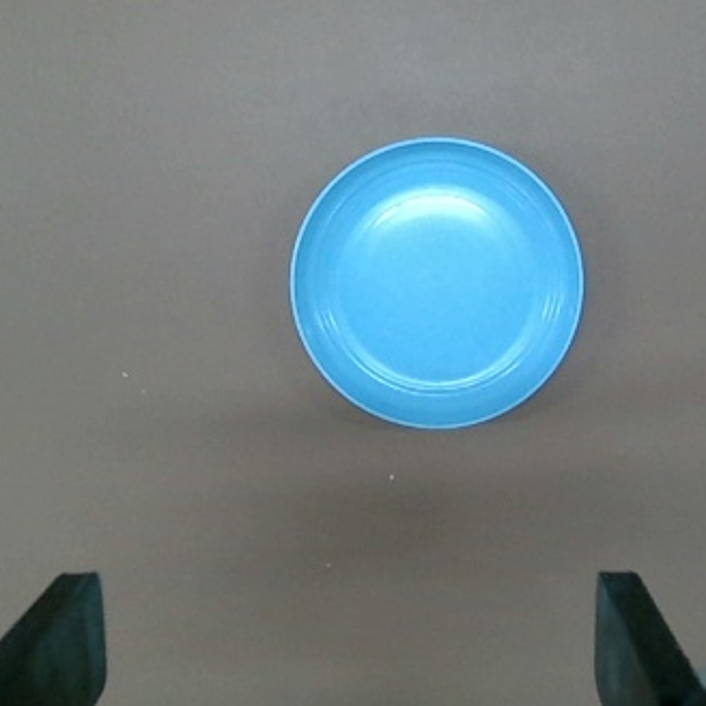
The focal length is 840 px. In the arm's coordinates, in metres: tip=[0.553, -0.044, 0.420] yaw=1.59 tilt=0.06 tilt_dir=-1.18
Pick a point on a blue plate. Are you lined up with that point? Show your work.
Blue plate: pixel (438, 276)
Going straight down, the gripper lands at: (423, 299)
Gap right in the picture ≈ 0.011 m
Gap up in the picture ≈ 0.016 m
Picture right, in the arm's axes = (cos(yaw), sin(yaw)) = (cos(1.59), sin(1.59)) = (-0.019, 1.000)
Picture up, in the arm's axes = (-sin(yaw), cos(yaw)) = (-1.000, -0.019)
Move = gap right × picture right + gap up × picture up = 0.011 × (-0.019, 1.000) + 0.016 × (-1.000, -0.019) = (-0.016, 0.011) m
Goal = tip + move = (0.553, -0.044) + (-0.016, 0.011) = (0.537, -0.033) m
Length of the move = √((-0.016)² + 0.011²) = 0.019 m
Lined up (within 0.02 m)? 0.019 < 0.02, so yes
